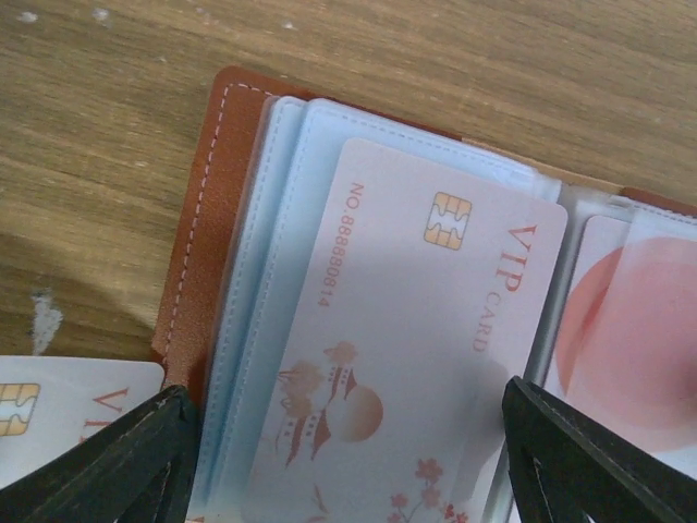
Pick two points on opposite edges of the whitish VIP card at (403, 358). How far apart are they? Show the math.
Actual span ≈ 4.4 cm
Opposite edges: (292, 327), (484, 382)
Span in pixels = √((484 - 292)² + (382 - 327)²) = 200 px
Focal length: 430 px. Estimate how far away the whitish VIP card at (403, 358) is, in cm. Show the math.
Depth = focal length × actual span / span in pixels = 430 × 4.4 / 200 = 9.5 cm
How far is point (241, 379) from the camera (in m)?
0.090
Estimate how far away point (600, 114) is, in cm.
11.0
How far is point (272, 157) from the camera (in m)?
0.088
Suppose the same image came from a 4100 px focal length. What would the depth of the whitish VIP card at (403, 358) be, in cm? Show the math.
Depth = focal length × actual span / span in pixels = 4100 × 4.4 / 200 = 90.2 cm
